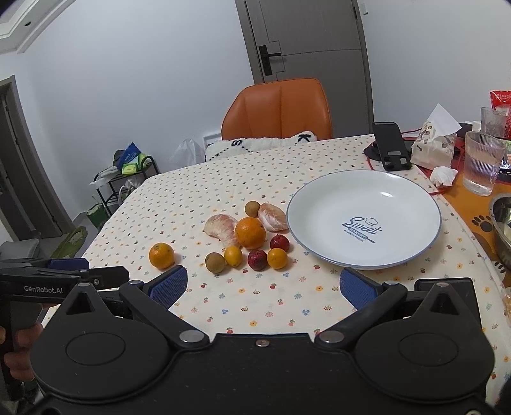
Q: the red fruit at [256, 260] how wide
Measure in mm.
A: 24 millimetres
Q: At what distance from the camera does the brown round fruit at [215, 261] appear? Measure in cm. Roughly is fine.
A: 29 centimetres
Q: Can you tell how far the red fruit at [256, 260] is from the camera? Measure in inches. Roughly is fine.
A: 11 inches
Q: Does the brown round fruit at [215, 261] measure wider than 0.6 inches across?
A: Yep
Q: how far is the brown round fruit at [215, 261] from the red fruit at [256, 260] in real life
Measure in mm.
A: 52 millimetres
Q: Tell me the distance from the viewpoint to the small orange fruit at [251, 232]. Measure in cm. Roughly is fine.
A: 31 centimetres
